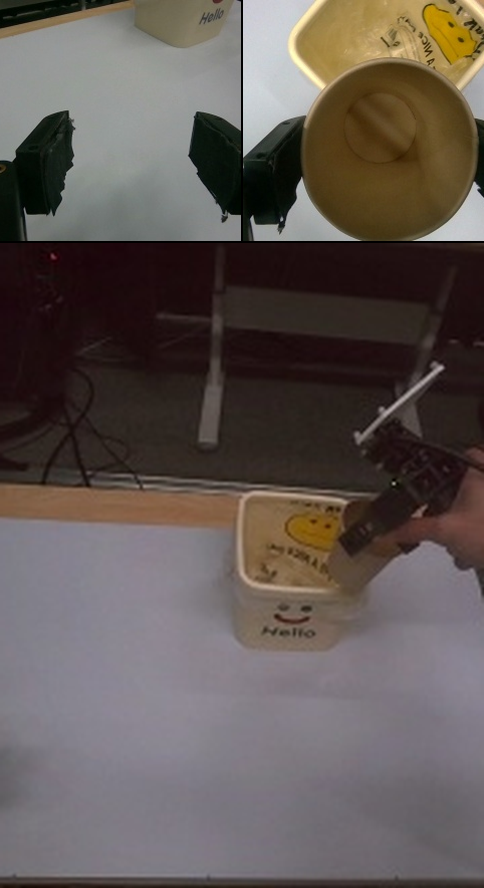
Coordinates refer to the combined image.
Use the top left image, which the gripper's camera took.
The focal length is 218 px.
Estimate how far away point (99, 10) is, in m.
0.52
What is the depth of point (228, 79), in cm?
32.6
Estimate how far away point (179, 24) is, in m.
0.37
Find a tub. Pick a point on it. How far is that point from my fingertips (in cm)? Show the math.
Where the fingertips would meet: pixel (131, 132), depth ~ 11.2 cm
Tub: pixel (185, 23), depth ~ 36.3 cm
Ahead = object depth - fingertip depth = 36.3 - 11.2 = 25.1 cm
Right of the fingertips ~ 11.5 cm
Down from the fingertips ~ -16.8 cm
Straight-line distance = sqrt(ahead**2 + right**2 + down**2) = sqrt(25.1**2 + 11.5**2 + (-16.8)**2) = 32.3 cm
